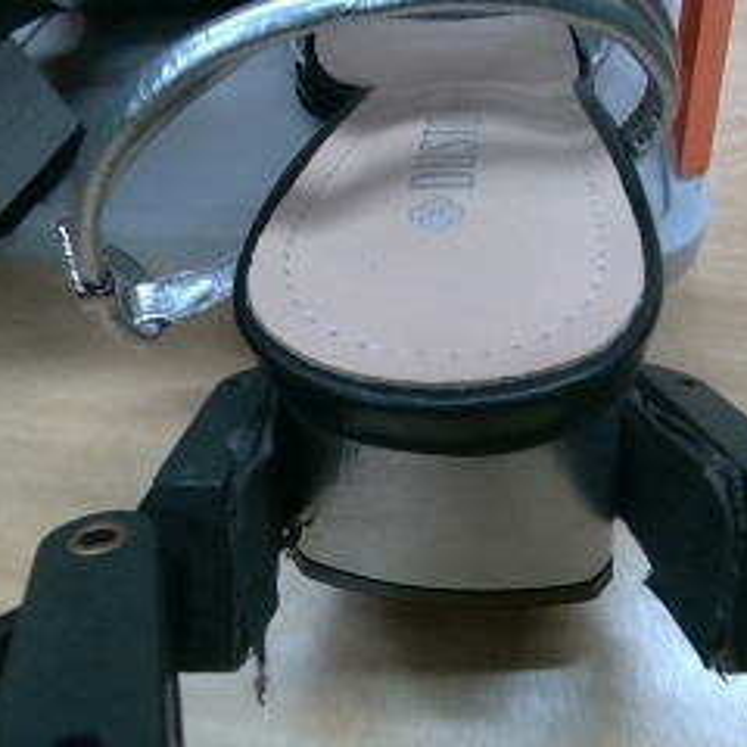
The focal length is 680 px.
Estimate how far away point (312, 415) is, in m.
0.070
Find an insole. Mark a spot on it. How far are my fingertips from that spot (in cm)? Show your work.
Where the fingertips would meet: at (450, 411), depth ≈ 11.2 cm
Insole: at (446, 272), depth ≈ 7.5 cm
Forward = object depth - fingertip depth = 7.5 - 11.2 = -3.7 cm
Right of the fingertips ≈ -0.3 cm
Down from the fingertips ≈ -1.8 cm
Total distance = √(forward² + right² + down²) = √((-3.7)² + (-0.3)² + (-1.8)²) = 4.1 cm
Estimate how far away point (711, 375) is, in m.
0.150
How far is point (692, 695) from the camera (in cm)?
11.4
